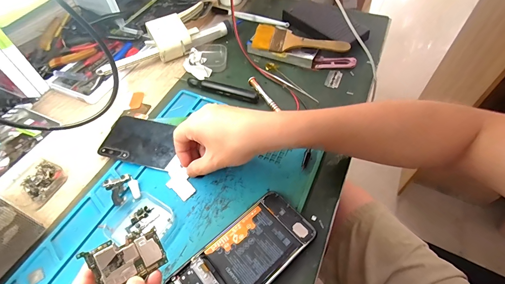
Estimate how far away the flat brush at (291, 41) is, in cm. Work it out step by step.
Edges: (254, 34), (347, 51)
Real size across the line of sight ≈ 16.4 cm
Size in the image = sqrt((347 - 254)^2 + (51 - 34)^2) = 95 px
Focal length ≈ 270 px
Depth = focal length * real size / size in the image = 270 * 16.4 / 95 = 46.6 cm
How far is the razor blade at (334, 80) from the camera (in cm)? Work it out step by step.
Edges: (337, 70), (330, 88)
Real size across the line of sight ≈ 3.2 cm
Size in the image = sqrt((337 - 330)^2 + (88 - 70)^2) = 19 px
Depth = focal length * real size / size in the image = 270 * 3.2 / 19 = 45.5 cm
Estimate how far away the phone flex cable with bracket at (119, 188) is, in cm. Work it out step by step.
Edges: (106, 190), (136, 179)
Real size across the line of sight ≈ 3.9 cm
Size in the image = sqrt((136 - 106)^2 + (190 - 179)^2) = 32 px
Depth = focal length * real size / size in the image = 270 * 3.9 / 32 = 32.9 cm
